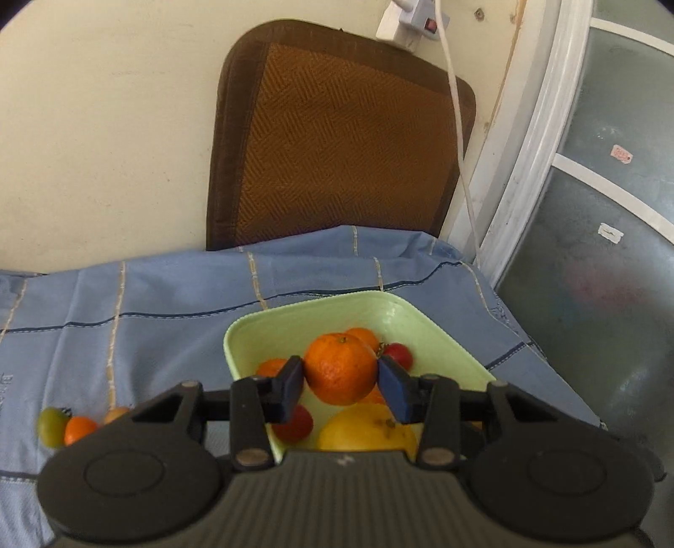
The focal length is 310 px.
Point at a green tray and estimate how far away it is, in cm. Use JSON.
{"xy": [282, 331], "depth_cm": 24.7}
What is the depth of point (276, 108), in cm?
28.3
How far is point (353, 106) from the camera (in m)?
0.319
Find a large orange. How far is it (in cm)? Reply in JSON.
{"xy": [340, 368], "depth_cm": 13.5}
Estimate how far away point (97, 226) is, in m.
0.276
